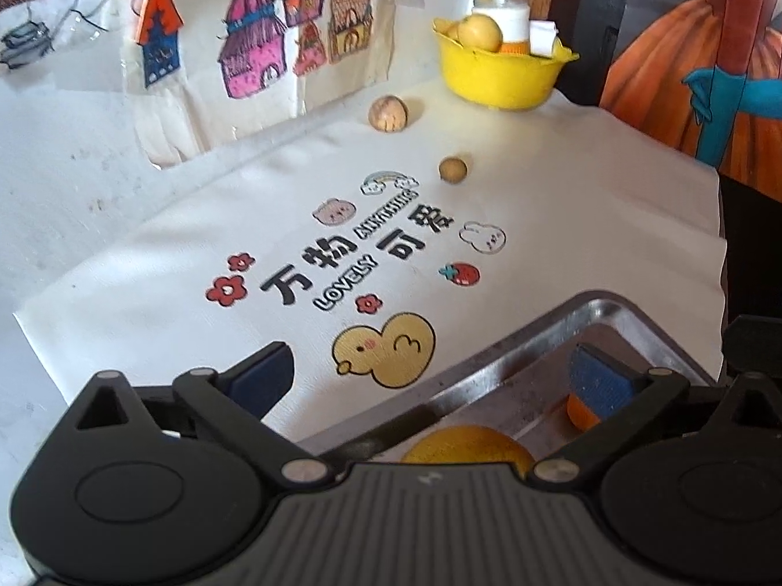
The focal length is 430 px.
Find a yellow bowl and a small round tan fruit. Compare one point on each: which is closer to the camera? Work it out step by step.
Yellow bowl: pixel (492, 79), depth ≈ 54.6 cm
Small round tan fruit: pixel (389, 113), depth ≈ 48.9 cm
Comparison: 48.9 < 54.6
Answer: small round tan fruit
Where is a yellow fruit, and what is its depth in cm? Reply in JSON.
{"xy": [456, 443], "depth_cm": 17.6}
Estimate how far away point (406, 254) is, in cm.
34.9
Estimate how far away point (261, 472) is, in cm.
5.9
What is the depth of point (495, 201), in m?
0.421
